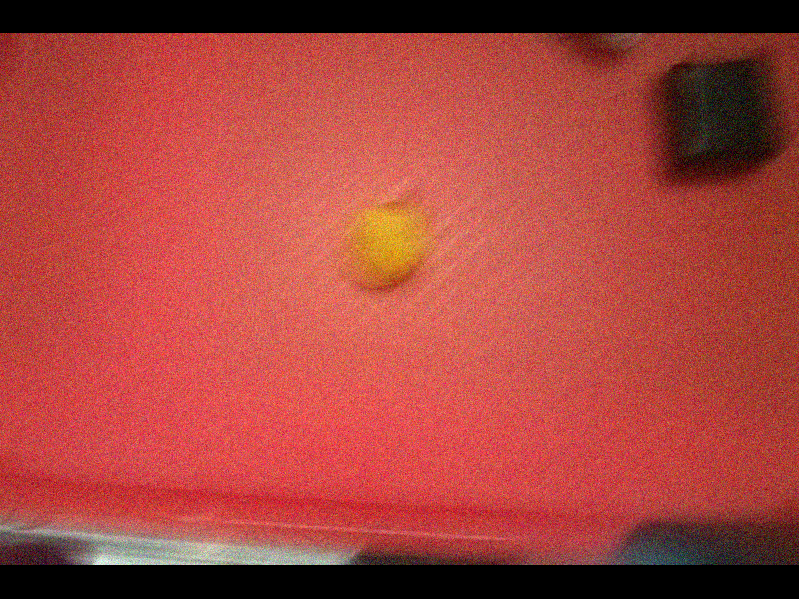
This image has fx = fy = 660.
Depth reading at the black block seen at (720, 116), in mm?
301 millimeters.
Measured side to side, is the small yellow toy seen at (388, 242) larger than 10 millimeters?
Yes.
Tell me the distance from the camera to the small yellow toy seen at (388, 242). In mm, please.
308 millimeters.
